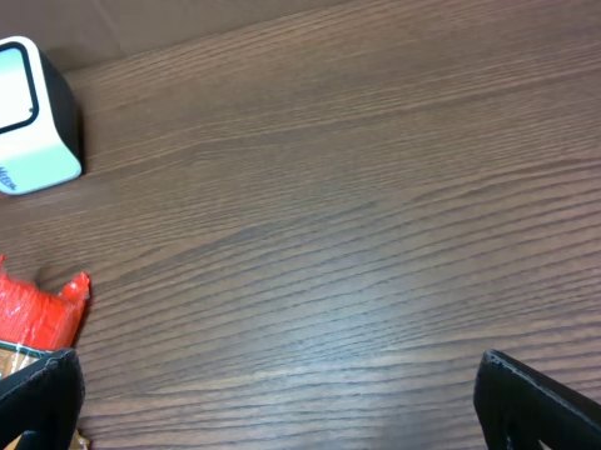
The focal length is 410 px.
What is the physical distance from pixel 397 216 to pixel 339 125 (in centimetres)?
10.9

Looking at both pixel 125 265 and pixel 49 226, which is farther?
pixel 49 226

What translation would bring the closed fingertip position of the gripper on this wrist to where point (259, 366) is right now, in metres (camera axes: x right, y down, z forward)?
(-0.025, 0.072, 0.210)

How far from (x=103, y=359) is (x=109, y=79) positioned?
12.41 inches

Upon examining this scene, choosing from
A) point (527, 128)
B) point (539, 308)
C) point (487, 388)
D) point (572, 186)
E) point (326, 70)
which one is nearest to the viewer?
point (487, 388)

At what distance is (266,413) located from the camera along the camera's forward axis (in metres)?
0.291

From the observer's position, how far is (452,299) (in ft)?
1.021

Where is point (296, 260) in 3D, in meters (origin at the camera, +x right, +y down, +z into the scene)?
(-0.004, 0.029, 0.337)

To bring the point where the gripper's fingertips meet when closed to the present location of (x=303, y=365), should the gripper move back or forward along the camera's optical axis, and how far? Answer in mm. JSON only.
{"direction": "forward", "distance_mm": 207}

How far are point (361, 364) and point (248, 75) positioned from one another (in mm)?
310

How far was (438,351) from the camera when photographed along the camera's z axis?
29.6 cm

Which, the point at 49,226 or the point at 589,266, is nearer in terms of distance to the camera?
the point at 589,266

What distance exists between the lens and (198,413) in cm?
29.5

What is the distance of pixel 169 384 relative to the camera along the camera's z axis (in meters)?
0.306

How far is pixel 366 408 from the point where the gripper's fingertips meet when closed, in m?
0.219

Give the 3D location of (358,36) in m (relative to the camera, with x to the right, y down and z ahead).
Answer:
(0.062, -0.202, 0.437)

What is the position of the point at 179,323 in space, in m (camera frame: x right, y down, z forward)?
(-0.098, 0.080, 0.325)

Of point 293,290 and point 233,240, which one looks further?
point 233,240

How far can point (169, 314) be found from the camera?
32.9 cm

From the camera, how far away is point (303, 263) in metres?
0.336

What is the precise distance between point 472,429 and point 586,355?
0.094m

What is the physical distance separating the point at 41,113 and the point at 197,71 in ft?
0.542

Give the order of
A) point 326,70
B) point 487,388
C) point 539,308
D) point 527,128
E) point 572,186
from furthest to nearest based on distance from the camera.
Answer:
point 326,70
point 527,128
point 572,186
point 539,308
point 487,388

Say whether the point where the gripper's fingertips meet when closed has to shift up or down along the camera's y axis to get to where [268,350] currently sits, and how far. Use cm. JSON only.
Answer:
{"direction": "down", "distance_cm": 6.2}

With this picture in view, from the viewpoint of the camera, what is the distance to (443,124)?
0.378m

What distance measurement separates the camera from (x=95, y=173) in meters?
0.399

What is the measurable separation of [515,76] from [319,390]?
33.5 centimetres
